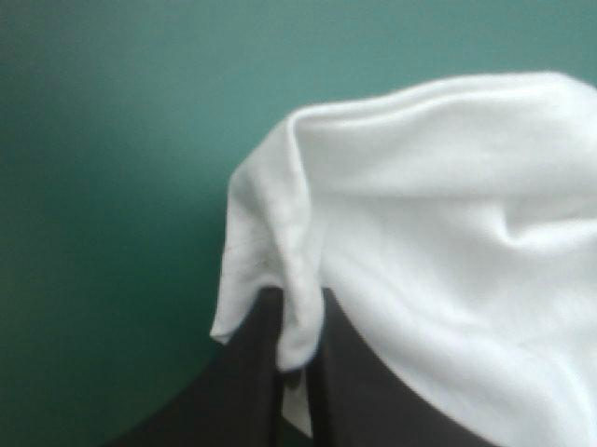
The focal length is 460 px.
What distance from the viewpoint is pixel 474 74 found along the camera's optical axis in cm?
12.3

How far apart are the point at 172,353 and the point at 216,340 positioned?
1.2 centimetres

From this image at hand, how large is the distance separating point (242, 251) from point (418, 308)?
4.9 centimetres

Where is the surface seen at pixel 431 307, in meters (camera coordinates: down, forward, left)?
(0.029, 0.125, -0.037)

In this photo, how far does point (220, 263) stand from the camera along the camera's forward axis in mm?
121

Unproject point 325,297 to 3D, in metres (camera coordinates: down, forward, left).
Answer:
(0.023, 0.109, -0.007)

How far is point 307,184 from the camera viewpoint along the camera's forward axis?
124mm

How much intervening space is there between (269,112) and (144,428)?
0.266ft

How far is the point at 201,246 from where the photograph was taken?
120 millimetres

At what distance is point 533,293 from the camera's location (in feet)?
0.414

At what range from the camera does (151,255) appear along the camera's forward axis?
12.0cm

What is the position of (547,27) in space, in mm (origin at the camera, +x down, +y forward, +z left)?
(-46, 123, -67)

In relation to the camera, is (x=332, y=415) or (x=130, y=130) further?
(x=130, y=130)

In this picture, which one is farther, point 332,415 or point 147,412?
point 147,412

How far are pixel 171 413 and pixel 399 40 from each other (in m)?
0.103

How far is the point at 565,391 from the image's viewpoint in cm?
12.3

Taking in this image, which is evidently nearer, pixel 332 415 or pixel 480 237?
pixel 332 415

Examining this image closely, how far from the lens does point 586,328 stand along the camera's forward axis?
0.126 metres

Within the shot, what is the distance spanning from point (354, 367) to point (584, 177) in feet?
0.290

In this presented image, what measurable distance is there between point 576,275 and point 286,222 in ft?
0.263

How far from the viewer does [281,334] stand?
0.098 meters
